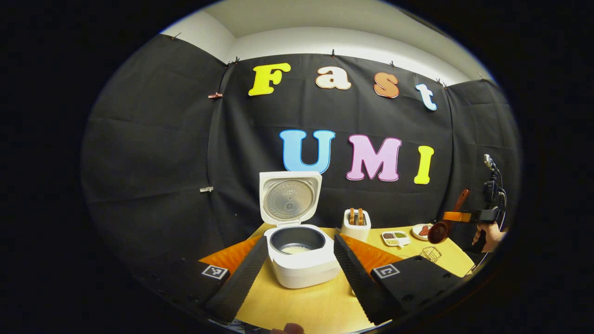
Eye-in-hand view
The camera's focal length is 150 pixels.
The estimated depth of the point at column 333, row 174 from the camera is 86.4 cm.
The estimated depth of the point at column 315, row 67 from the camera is 80.2 cm.
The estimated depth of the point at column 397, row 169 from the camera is 79.3 cm.
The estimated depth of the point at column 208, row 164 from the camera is 88.9 cm.
